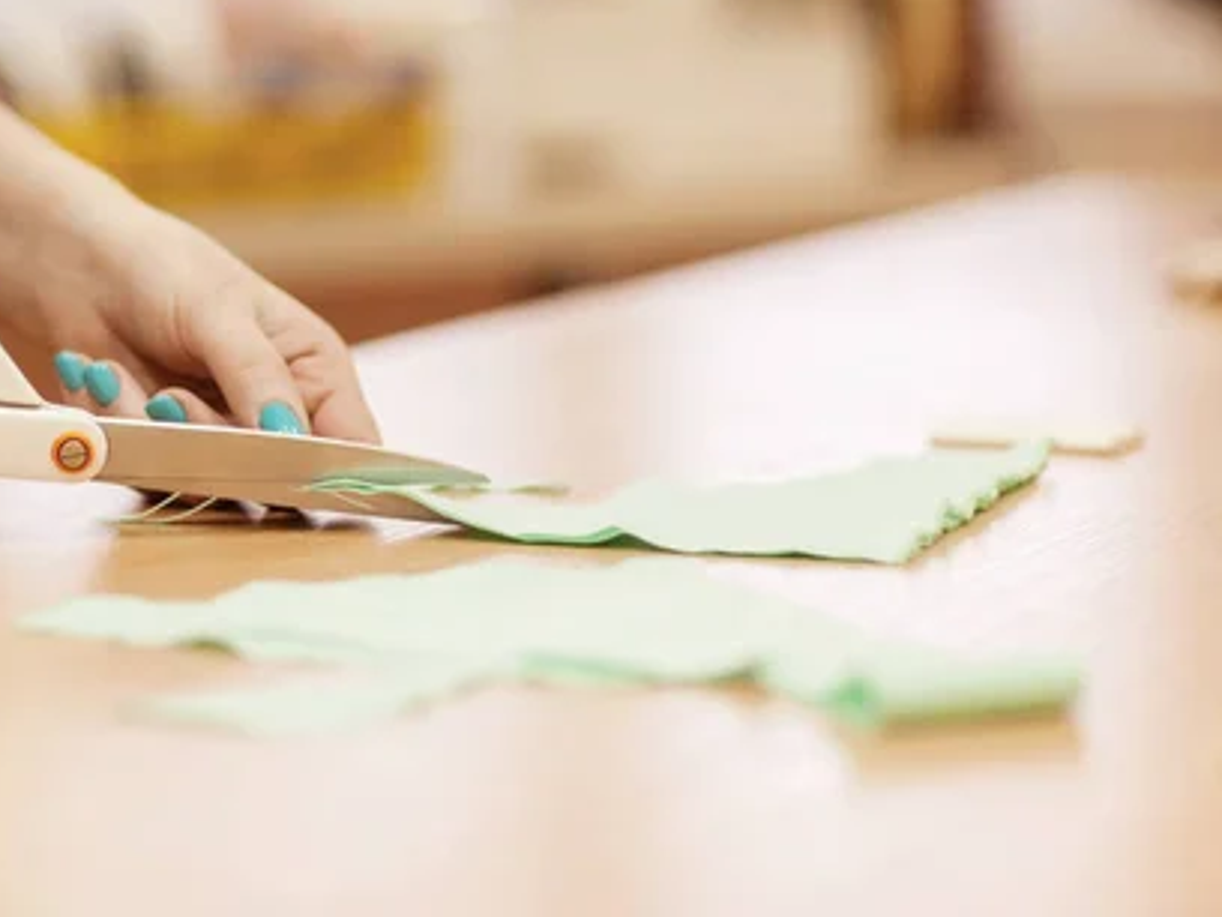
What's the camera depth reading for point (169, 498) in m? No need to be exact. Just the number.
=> 1.2
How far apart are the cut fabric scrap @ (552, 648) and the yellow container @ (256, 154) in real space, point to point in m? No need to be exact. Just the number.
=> 2.0
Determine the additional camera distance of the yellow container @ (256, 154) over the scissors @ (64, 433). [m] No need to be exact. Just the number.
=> 1.9
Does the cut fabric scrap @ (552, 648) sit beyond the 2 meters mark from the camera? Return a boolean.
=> false
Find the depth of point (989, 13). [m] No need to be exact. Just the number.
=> 3.3
